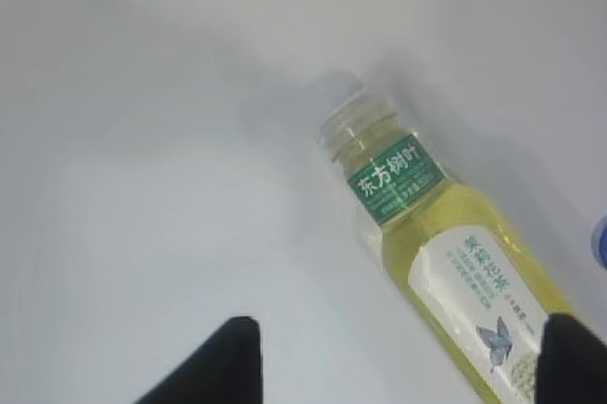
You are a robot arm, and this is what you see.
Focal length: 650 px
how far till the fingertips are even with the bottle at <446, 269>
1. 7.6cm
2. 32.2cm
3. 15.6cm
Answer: 3
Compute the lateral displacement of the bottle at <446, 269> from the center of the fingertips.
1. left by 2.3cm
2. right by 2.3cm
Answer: 2
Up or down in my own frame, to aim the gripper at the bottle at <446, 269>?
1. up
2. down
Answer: 2
